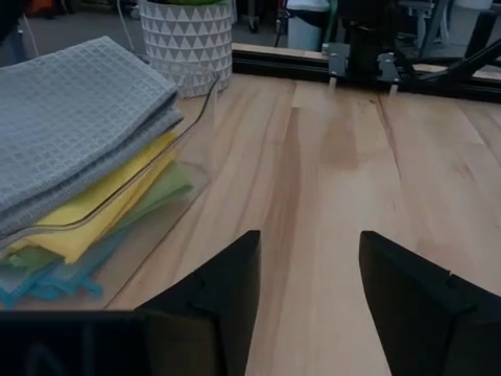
Q: How far left/right must the TCP travel to sit in line with the yellow towel @ 67,243?
A: Left: 147 mm
Q: Forward gap along the tool axis between gripper tips and the yellow towel @ 67,243?
A: About 88 mm
